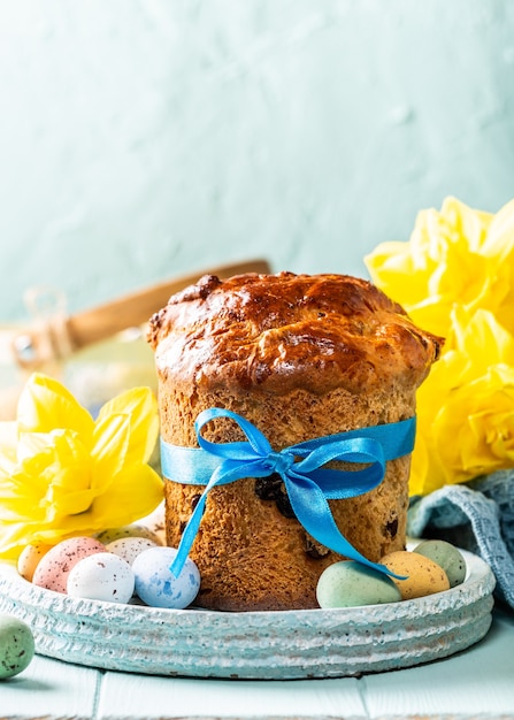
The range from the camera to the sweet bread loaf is 0.573 meters.
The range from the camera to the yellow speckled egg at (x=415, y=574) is 0.571 meters.
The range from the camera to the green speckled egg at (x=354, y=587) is 0.554 meters.
